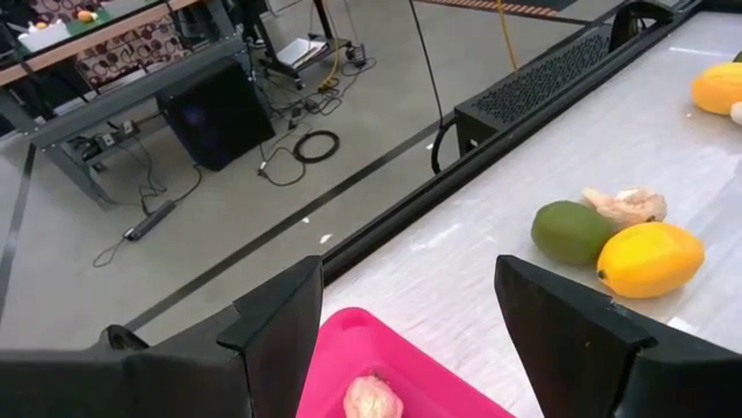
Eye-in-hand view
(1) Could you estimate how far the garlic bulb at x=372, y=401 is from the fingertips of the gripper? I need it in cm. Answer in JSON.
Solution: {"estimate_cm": 16.5}
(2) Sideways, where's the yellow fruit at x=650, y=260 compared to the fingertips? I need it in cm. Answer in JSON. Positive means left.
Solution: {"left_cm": -17.9}
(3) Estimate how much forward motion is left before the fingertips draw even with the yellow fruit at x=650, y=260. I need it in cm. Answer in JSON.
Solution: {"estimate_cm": 13.3}
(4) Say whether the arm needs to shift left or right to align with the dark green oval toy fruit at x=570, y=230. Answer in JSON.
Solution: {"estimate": "right"}
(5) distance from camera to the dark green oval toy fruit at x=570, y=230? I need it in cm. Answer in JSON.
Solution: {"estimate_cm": 29.1}
